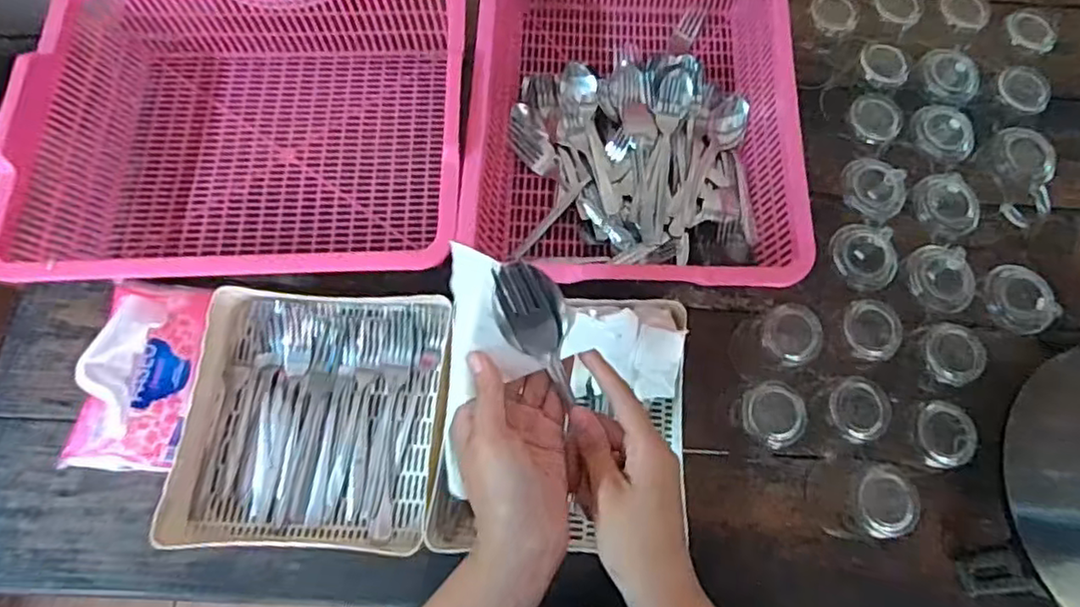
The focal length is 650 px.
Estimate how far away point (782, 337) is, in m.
0.564
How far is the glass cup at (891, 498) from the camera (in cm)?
54.8
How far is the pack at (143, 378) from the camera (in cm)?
56.3
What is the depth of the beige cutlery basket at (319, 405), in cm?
57.5
